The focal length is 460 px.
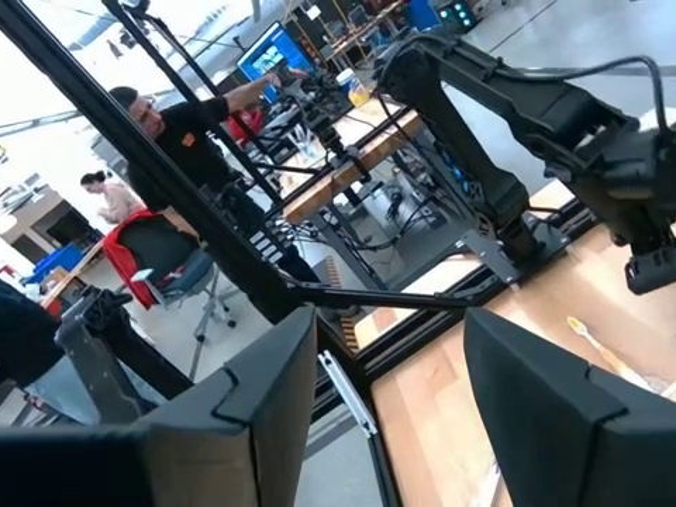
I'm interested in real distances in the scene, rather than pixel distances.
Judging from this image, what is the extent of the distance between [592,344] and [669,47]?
3.079 m

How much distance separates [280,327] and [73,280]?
556.8cm

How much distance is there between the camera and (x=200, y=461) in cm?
4.3

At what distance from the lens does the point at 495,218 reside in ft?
2.245

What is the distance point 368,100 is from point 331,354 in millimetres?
2265

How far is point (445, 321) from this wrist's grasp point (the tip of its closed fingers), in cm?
69.4

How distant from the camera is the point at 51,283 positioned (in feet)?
15.727

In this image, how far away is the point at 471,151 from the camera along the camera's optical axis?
2.089 ft

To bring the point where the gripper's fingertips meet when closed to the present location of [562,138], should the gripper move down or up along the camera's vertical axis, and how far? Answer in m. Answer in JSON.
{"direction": "up", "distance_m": 0.135}

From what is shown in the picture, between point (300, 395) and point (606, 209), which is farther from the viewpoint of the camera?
point (606, 209)

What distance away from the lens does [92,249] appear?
507.3cm

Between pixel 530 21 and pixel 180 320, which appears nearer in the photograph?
pixel 180 320

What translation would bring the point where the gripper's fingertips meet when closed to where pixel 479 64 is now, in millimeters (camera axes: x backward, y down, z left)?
(-413, -238, -151)

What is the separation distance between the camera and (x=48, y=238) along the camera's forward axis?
498.5 centimetres

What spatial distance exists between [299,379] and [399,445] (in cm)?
63.6

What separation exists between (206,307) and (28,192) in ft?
8.204

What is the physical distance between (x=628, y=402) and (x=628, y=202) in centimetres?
48.0

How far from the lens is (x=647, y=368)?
50.8 centimetres

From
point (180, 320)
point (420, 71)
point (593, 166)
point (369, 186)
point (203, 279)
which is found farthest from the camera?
point (180, 320)

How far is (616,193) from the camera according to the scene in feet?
1.484

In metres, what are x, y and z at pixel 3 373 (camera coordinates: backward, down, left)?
(-2.191, 0.567, 1.573)

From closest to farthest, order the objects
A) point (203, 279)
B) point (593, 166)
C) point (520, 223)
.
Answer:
1. point (593, 166)
2. point (520, 223)
3. point (203, 279)

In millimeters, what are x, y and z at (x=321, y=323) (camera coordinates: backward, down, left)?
(-752, 114, 26)

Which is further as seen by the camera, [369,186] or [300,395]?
[369,186]

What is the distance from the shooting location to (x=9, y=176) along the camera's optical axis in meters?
4.768

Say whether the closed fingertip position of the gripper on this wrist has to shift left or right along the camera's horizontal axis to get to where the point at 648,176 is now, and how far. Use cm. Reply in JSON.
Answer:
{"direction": "right", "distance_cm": 27.1}

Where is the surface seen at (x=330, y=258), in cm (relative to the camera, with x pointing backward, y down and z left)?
(-253.8, 2.6, 4.0)
